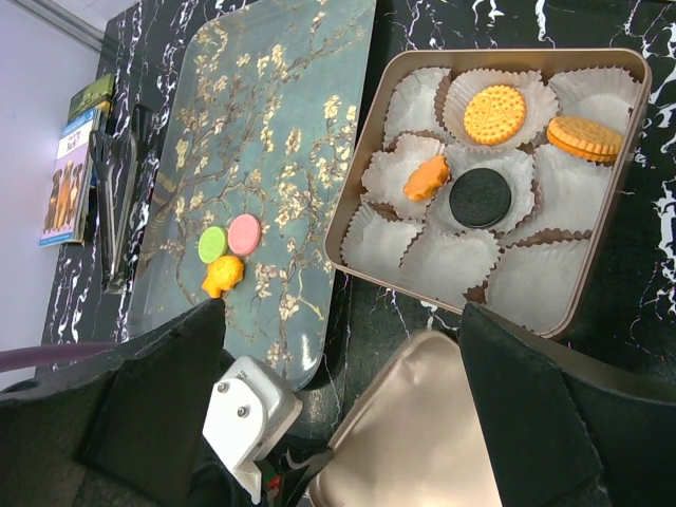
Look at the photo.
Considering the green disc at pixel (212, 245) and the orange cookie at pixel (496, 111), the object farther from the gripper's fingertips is the green disc.
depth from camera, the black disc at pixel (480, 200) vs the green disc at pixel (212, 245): closer
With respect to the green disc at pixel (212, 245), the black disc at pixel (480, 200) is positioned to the right in the frame.
